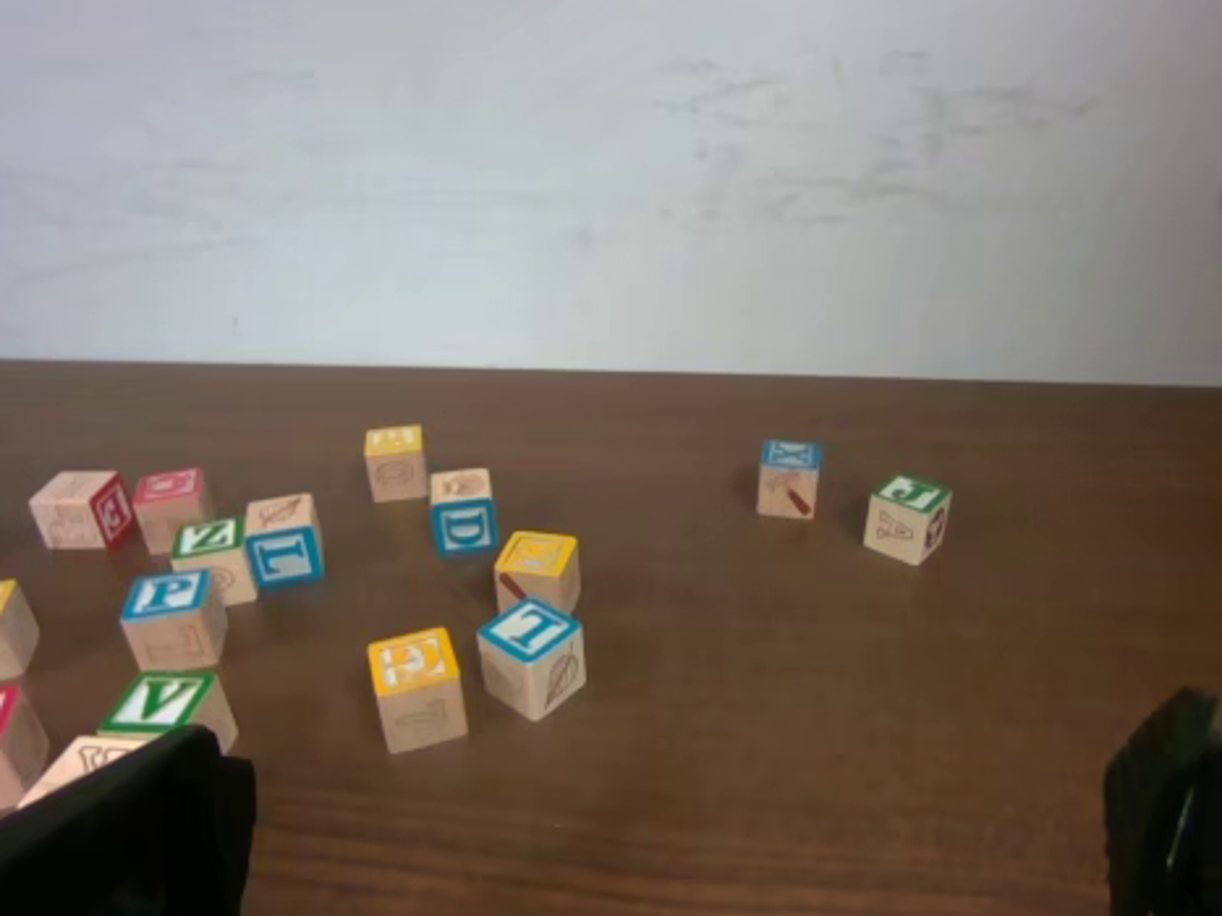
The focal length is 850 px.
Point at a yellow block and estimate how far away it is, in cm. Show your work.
Location: (414, 663)
Endpoints: (373, 671), (452, 651)
Apparent span = √((452 − 373)² + (671 − 651)²) = 81 px
Actual span ≈ 3.0 cm
Depth = focal length × actual span / apparent span = 850 × 3.0 / 81 = 31.5 cm
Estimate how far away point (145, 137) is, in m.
0.58
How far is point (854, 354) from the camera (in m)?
0.63
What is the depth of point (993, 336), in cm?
61.7
